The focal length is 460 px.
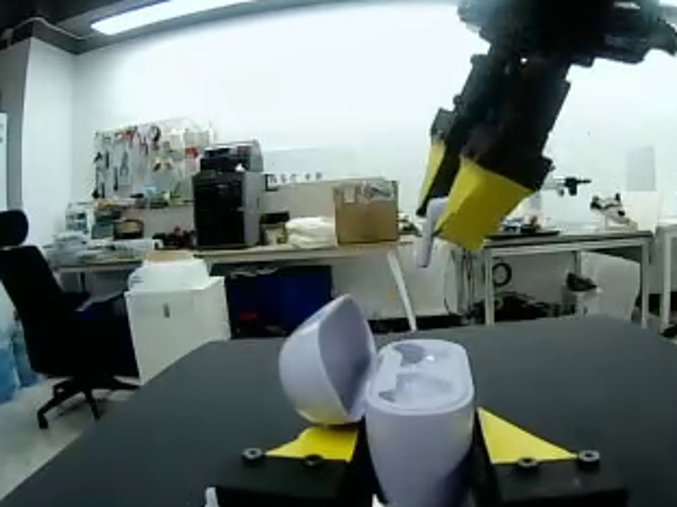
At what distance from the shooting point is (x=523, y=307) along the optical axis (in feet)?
9.250

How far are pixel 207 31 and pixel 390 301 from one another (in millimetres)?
2498

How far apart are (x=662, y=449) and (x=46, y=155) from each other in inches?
157.01

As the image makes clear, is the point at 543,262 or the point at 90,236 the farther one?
the point at 90,236

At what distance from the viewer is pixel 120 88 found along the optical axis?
10.976ft

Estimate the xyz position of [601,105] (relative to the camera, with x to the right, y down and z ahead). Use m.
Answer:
(1.879, -1.093, 2.820)

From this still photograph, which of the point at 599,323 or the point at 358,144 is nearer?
the point at 599,323

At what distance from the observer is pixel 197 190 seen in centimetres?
278.1

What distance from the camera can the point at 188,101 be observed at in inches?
128.57

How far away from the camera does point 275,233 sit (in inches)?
113.58

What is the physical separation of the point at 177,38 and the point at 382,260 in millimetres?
2400

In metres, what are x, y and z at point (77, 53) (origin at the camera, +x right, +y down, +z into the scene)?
(-2.438, -1.718, 3.369)

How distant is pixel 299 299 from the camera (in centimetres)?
285.8

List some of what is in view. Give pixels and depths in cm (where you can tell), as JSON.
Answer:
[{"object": "lid", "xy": [327, 357]}, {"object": "lavender earbud case", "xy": [419, 429], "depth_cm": 8.3}]

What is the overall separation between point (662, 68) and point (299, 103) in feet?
9.289

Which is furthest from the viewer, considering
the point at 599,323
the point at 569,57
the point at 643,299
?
the point at 643,299

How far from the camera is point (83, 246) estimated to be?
2931 millimetres

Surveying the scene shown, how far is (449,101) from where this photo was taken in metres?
2.998
